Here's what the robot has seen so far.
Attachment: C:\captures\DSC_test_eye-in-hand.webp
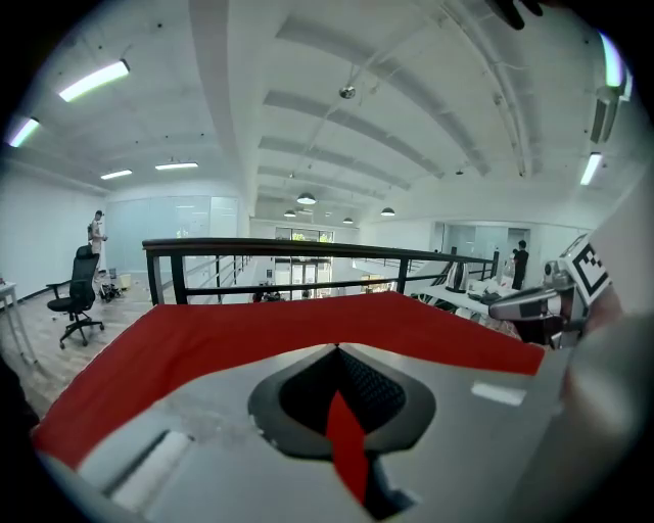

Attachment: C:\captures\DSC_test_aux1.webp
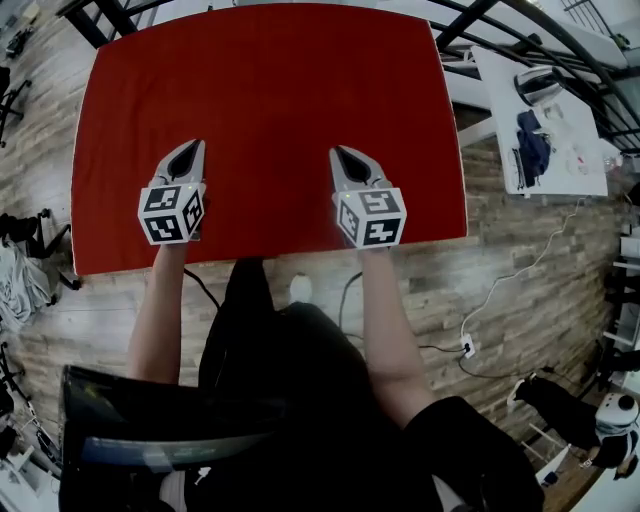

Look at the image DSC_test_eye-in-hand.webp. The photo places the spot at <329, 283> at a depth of 0.895 m.
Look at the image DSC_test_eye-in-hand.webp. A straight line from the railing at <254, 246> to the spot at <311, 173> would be 5.442 m long.
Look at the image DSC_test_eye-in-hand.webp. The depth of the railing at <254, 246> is 0.650 m.
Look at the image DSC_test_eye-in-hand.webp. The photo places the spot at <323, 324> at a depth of 0.499 m.
